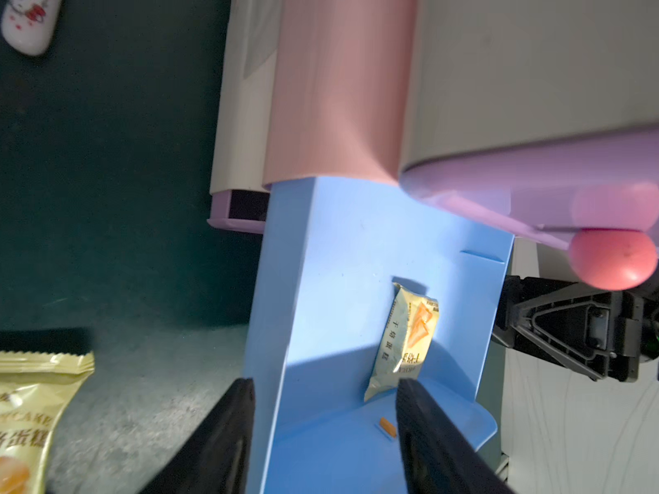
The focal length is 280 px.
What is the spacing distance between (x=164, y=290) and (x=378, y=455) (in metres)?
0.161

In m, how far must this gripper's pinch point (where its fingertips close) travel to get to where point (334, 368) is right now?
0.089

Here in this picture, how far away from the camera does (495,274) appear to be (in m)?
0.224

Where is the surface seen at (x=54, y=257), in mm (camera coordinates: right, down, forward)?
(-143, 5, 142)

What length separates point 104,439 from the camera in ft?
0.523

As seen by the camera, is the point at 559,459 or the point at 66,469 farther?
the point at 559,459

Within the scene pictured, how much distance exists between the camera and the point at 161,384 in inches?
6.91

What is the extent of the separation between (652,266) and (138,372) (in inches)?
9.77

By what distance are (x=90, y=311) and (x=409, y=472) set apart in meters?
0.173

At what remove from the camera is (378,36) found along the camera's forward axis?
82mm

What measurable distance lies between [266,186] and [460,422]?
211 millimetres

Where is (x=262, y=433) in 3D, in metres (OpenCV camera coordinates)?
(-0.025, 0.065, 0.103)

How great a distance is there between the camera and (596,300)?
212 mm

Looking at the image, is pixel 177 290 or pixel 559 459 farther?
pixel 559 459

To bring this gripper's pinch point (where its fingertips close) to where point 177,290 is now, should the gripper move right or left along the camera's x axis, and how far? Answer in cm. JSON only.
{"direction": "left", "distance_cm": 9.7}

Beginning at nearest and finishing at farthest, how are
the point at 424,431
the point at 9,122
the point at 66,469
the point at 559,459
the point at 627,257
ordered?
the point at 424,431 → the point at 627,257 → the point at 9,122 → the point at 66,469 → the point at 559,459

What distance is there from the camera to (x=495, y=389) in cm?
54.8

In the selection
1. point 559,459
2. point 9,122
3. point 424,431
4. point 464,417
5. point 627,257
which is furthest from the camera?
point 559,459

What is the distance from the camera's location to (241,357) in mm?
208

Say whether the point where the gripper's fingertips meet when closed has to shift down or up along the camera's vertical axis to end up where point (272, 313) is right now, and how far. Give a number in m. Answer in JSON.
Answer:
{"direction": "up", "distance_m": 0.025}

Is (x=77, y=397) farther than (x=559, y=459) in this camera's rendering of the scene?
No

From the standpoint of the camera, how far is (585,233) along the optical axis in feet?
0.351

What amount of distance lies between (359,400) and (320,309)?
7.9cm

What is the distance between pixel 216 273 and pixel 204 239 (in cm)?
2.4

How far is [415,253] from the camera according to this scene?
0.686ft

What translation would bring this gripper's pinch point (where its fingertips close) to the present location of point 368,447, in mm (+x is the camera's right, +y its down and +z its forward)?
(24, 64, 73)

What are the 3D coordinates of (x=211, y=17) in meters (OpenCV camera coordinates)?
(-0.080, -0.145, 0.183)
